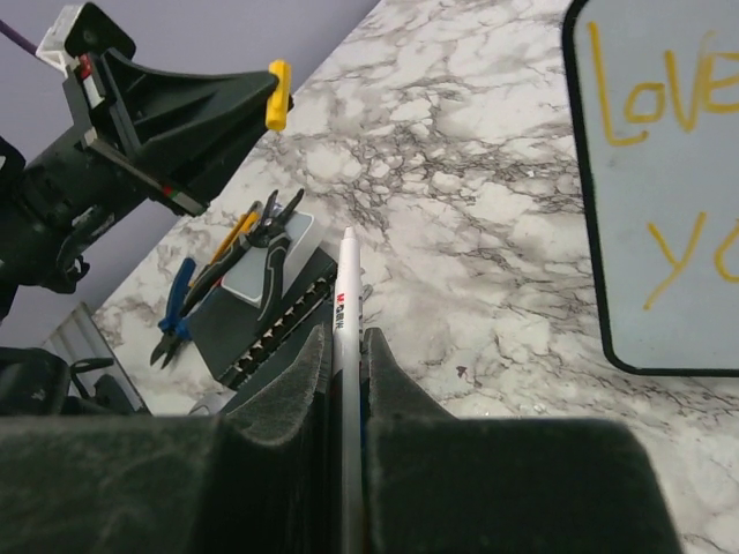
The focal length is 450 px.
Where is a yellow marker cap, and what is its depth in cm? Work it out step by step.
Location: (278, 103)
Opposite edges: (275, 131), (281, 60)
Size in pixels = √((281 - 275)² + (131 - 60)²) = 71 px
Real size ≈ 3.9 cm
Depth = focal length × real size / size in pixels = 450 × 3.9 / 71 = 24.7 cm
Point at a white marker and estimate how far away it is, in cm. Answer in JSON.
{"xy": [348, 293], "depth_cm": 15.6}
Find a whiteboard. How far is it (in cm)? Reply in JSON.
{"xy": [650, 64], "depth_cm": 18.0}
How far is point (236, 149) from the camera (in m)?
0.258
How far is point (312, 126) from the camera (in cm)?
64.1
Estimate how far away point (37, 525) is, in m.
0.030
